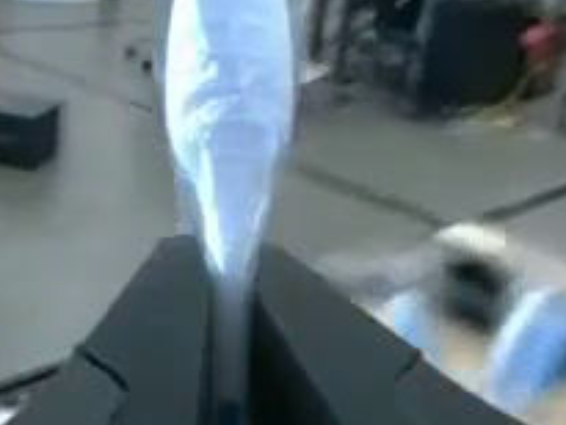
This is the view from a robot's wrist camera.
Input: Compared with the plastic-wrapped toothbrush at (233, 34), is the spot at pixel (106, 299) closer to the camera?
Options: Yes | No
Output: No
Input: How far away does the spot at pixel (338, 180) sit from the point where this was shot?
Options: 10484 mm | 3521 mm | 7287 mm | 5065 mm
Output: 3521 mm
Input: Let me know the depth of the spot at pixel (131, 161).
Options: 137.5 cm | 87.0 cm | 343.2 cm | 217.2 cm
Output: 343.2 cm
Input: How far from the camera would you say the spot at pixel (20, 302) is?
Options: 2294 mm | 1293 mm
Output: 2294 mm
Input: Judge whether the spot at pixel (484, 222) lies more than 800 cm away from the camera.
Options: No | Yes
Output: No
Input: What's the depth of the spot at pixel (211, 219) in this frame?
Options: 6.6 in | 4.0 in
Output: 4.0 in
